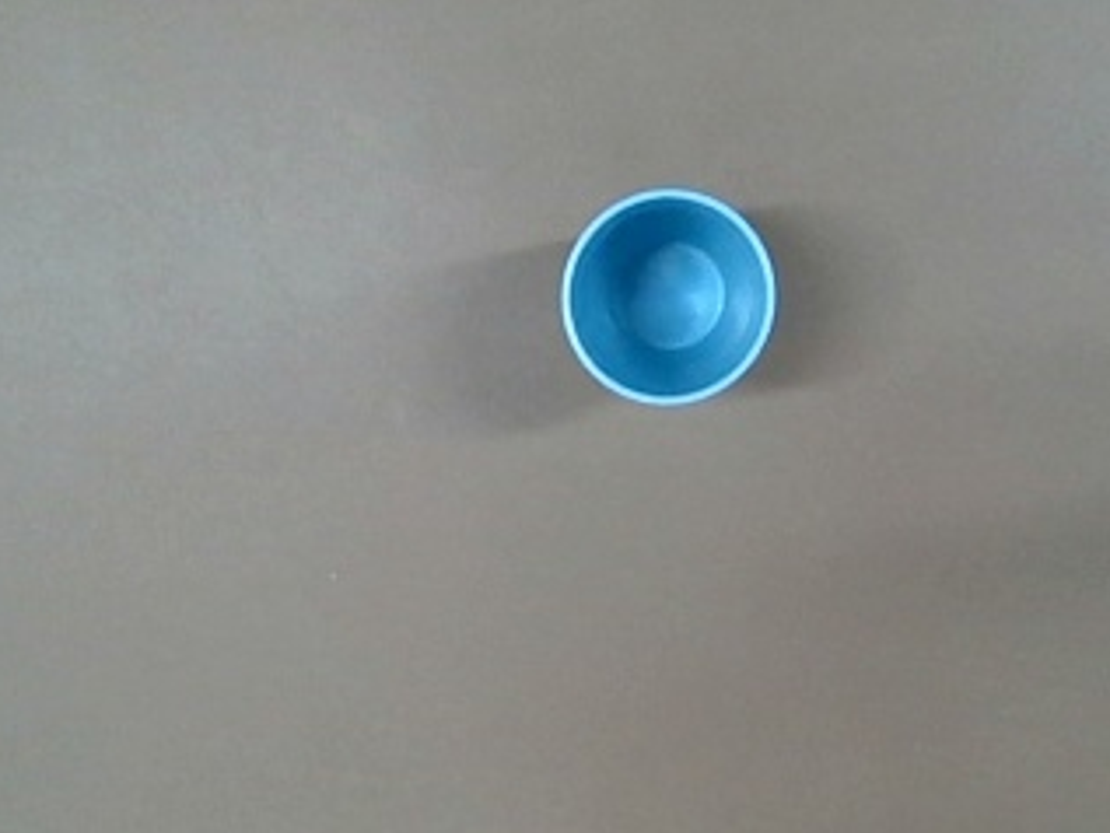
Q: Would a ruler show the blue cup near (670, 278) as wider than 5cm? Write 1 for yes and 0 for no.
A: 1
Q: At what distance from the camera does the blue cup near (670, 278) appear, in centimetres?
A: 58.4
